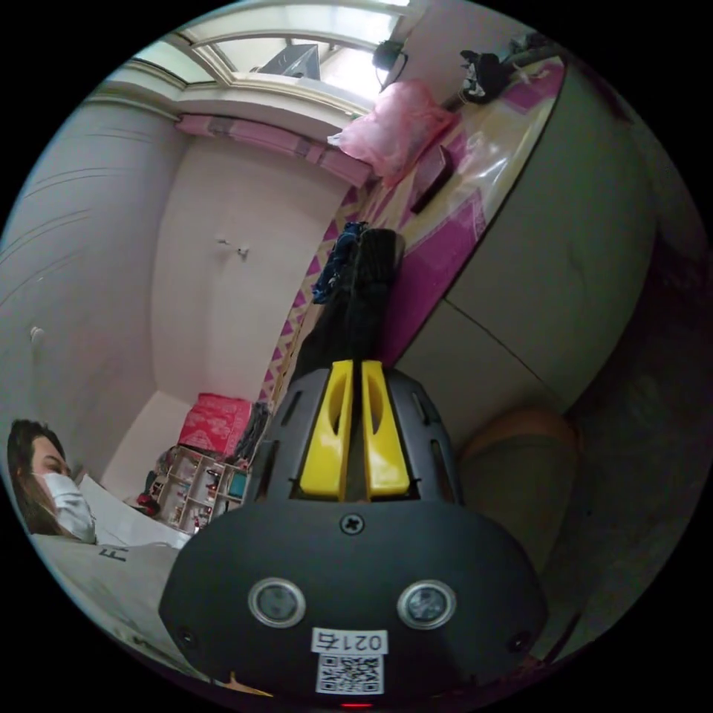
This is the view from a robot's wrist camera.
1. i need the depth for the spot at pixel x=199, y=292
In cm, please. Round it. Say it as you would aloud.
one hundred eighty-nine centimetres
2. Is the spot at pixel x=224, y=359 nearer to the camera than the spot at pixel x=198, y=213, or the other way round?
the spot at pixel x=198, y=213
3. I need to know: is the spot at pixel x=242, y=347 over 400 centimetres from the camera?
no
